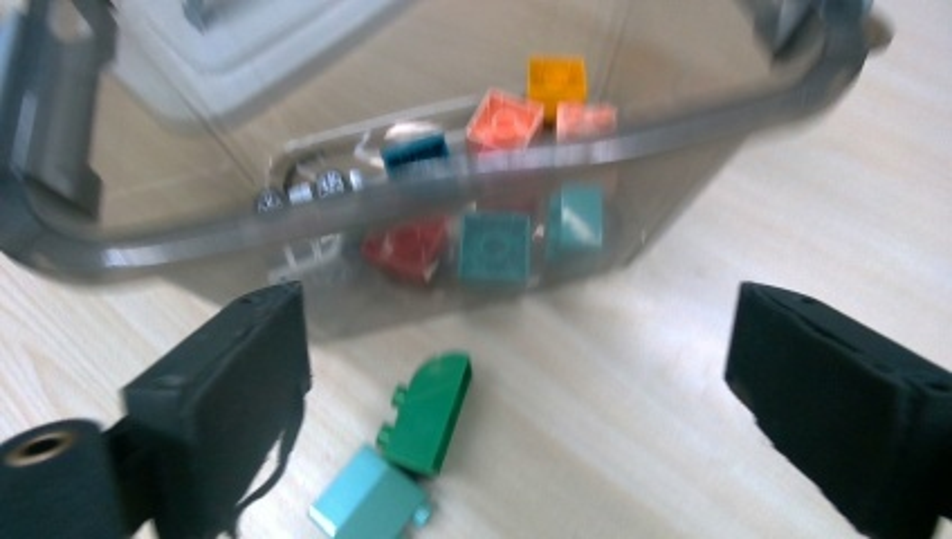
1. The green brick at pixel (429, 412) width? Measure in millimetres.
27 mm
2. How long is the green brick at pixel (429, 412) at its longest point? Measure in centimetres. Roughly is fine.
5 cm
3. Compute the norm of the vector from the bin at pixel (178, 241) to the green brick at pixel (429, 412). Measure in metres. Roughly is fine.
0.11 m
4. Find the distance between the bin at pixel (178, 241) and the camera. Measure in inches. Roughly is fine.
4 in
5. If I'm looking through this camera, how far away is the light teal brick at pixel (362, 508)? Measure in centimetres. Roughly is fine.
18 cm
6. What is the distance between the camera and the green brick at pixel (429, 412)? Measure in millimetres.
189 mm
